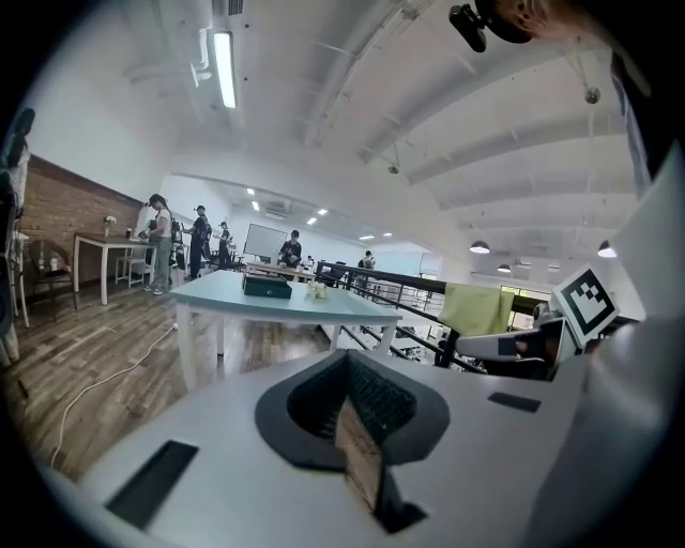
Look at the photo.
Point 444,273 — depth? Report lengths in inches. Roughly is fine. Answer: 206
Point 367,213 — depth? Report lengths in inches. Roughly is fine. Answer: 141
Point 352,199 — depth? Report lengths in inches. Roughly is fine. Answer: 134
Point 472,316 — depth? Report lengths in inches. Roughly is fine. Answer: 28
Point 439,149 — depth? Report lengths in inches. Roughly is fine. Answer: 98
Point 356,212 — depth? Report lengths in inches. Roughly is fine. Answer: 137
